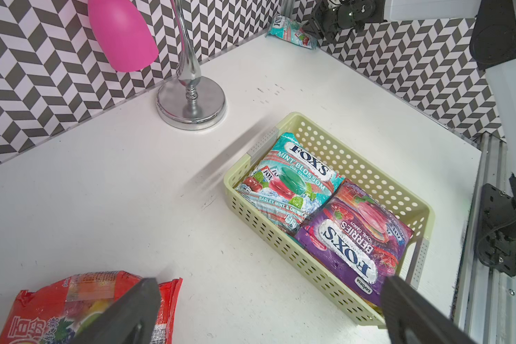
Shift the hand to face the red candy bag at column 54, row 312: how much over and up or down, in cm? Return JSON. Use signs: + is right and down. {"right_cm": -21.9, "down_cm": 17.2}
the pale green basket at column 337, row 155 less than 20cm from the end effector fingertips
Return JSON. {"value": false}
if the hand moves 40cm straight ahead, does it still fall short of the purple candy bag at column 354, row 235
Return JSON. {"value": false}
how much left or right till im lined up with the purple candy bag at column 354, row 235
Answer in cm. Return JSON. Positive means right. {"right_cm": 14.0}
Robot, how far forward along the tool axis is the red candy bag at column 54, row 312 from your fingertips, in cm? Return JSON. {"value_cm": 8.8}
